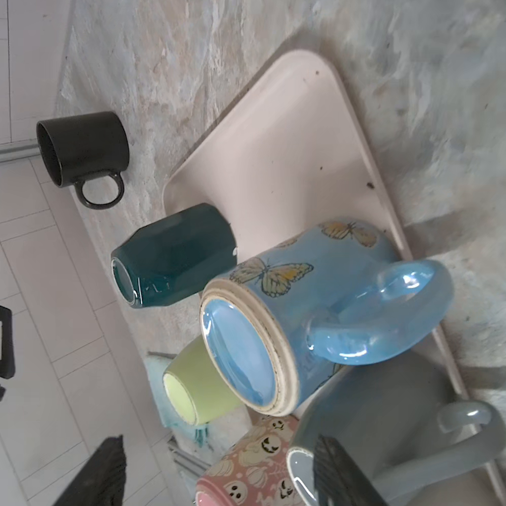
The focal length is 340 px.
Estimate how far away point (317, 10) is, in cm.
21.6
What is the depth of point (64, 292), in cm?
79.3
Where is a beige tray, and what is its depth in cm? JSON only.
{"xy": [281, 166], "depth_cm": 27.8}
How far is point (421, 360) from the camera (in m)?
0.231
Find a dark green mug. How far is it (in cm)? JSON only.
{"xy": [179, 251], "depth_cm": 32.8}
